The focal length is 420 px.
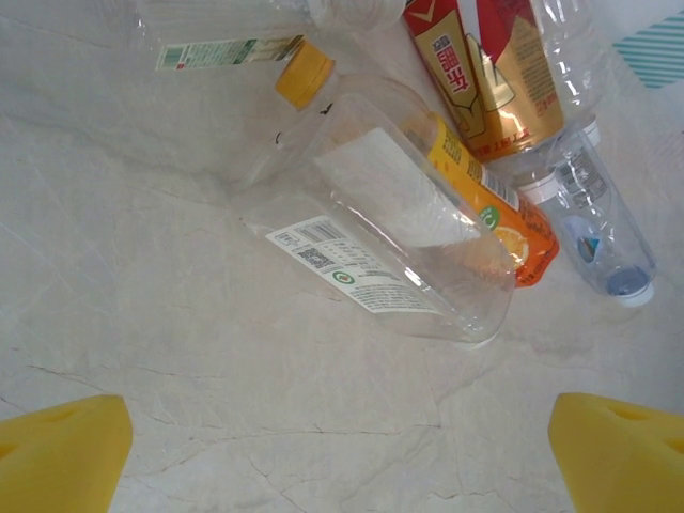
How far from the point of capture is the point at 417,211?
19.2cm

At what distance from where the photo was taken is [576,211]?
1.076ft

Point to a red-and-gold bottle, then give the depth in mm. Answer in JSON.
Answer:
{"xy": [486, 70], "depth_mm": 264}

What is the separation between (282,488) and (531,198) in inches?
10.08

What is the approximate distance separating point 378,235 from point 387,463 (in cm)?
17.7

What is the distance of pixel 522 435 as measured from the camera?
0.34 metres

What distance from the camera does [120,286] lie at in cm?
20.3

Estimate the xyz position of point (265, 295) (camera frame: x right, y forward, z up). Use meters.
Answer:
(-0.040, 0.240, -0.021)

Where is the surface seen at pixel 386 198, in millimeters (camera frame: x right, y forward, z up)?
(22, 180, 26)

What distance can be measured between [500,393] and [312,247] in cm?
22.3

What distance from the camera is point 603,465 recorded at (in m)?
0.08

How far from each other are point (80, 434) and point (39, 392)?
14.1 centimetres

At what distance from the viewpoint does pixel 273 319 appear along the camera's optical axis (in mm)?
242

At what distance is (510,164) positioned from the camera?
0.29 m

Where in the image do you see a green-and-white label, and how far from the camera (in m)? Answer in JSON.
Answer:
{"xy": [226, 48], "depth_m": 0.195}

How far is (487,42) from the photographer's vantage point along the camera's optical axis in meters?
0.26

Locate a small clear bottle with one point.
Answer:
(593, 219)

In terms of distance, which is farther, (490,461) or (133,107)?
(490,461)

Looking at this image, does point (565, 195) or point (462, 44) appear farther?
point (565, 195)

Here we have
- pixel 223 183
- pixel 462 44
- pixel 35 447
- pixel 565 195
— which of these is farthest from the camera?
pixel 565 195
